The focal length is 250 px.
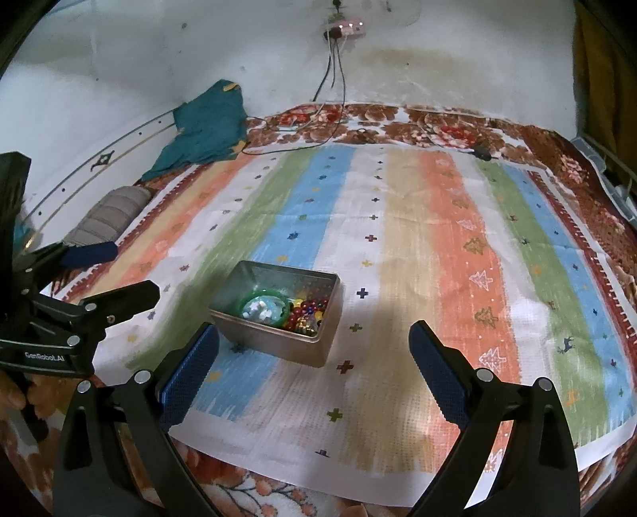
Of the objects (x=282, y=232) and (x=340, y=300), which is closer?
(x=340, y=300)

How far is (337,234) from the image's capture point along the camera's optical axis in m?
0.428

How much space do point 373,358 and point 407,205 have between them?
322 millimetres

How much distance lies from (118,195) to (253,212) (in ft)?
1.880

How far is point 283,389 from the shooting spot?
24.1cm

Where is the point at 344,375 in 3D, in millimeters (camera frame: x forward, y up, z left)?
(249, -127, -29)

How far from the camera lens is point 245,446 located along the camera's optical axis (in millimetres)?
189

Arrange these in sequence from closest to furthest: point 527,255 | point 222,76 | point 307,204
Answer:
point 527,255 → point 307,204 → point 222,76

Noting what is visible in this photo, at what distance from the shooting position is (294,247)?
1.396 feet

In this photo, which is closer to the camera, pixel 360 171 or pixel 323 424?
pixel 323 424

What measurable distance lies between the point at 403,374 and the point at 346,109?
101.2 cm

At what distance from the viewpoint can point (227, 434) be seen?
199mm

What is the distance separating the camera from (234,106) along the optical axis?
0.961m

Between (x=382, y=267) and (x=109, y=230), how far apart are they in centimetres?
76.4

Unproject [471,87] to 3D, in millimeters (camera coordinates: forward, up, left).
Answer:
(670, 711, -636)

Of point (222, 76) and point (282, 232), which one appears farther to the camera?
point (222, 76)

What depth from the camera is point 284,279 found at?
321mm

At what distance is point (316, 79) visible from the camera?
2.818 feet

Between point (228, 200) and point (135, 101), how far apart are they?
951mm

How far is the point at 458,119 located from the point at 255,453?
112.8 centimetres

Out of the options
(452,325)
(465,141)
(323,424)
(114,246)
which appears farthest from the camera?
(465,141)

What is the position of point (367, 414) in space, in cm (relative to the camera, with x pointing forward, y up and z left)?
(21.0, -15.8, -5.0)

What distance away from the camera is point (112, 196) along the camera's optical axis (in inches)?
24.13
